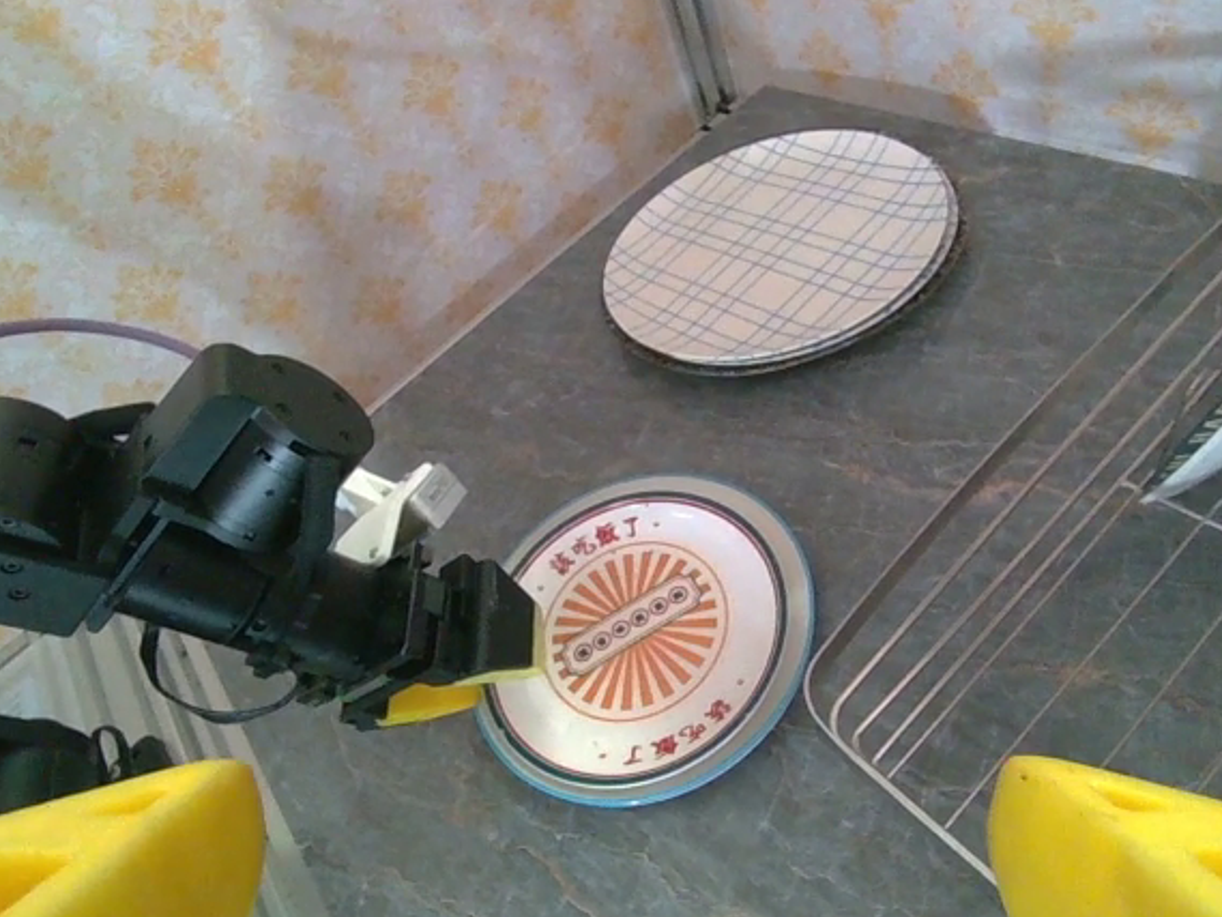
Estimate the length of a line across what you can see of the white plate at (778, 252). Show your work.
Physical size ≈ 25.5 cm
Edge pixels: (606, 303), (955, 196)
Size in the image = √((955 - 606)² + (303 - 196)²) = 365 px
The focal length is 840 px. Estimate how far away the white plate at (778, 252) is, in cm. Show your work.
Distance from the camera = focal length · physical size / size in the image = 840 · 25.5 / 365 = 58.7 cm
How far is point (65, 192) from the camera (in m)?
0.582
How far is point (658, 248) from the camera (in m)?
0.662
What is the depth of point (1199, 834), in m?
0.072
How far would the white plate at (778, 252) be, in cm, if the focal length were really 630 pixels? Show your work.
Distance from the camera = focal length · physical size / size in the image = 630 · 25.5 / 365 = 44.0 cm
